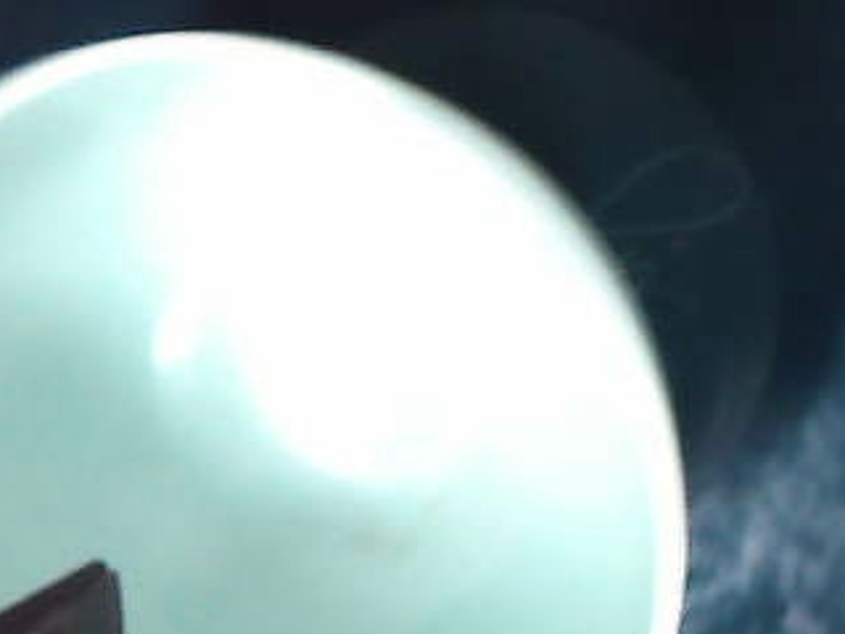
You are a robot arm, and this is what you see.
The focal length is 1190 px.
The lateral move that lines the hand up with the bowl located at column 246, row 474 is 0.05 m to the left.
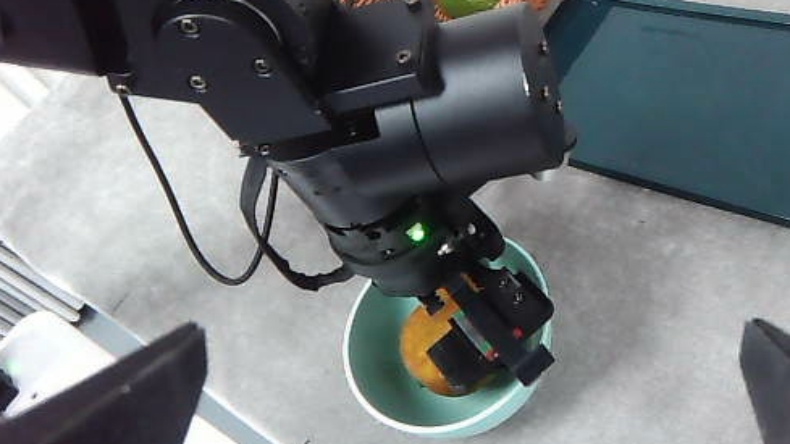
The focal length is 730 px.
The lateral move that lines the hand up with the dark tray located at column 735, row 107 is 0.17 m to the right.
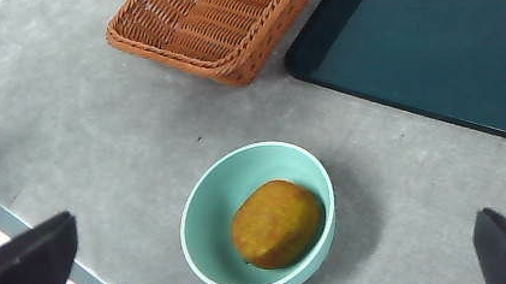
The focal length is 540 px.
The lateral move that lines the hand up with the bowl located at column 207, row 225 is 0.05 m to the left.
